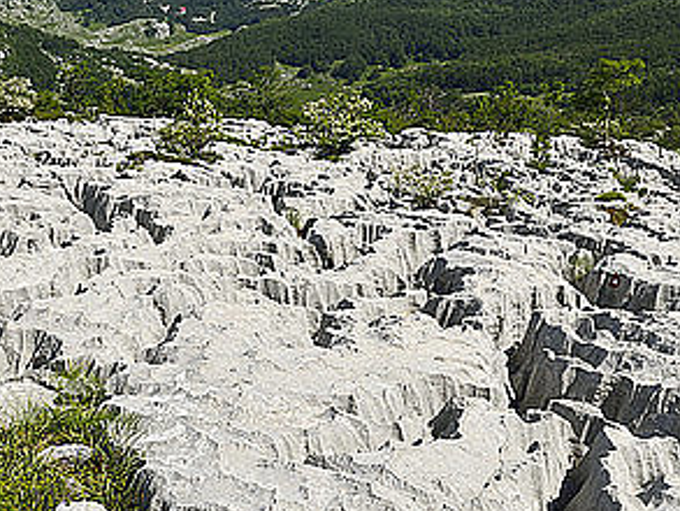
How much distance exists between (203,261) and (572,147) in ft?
178

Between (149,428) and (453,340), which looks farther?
(453,340)

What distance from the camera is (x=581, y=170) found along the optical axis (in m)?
59.5

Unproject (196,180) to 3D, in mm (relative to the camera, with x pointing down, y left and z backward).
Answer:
(-4674, 8948, -47467)

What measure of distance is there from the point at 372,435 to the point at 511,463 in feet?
11.1

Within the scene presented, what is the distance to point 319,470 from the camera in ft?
55.3

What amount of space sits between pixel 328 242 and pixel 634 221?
16.5 meters

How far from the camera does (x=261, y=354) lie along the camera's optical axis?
22.8 m

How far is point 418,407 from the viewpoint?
22219 mm

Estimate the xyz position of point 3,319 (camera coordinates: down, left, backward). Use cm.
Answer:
(198, 1034, -2318)

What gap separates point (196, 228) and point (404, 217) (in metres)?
11.6

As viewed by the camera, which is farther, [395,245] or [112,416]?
[395,245]

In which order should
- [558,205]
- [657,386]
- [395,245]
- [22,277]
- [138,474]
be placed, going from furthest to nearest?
[558,205]
[395,245]
[22,277]
[657,386]
[138,474]

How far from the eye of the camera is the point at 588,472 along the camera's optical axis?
19077 millimetres

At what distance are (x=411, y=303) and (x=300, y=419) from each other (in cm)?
1216

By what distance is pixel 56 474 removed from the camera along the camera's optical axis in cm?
1590

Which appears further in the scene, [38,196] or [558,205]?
[558,205]

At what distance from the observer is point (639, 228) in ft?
134

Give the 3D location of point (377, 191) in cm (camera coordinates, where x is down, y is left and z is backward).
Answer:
(-412, -228, -5015)

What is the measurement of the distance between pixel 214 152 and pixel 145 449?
150ft

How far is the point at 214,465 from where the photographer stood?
16.7 metres

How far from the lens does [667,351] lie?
2495cm

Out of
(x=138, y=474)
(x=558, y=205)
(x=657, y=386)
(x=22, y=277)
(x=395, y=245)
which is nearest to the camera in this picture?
(x=138, y=474)
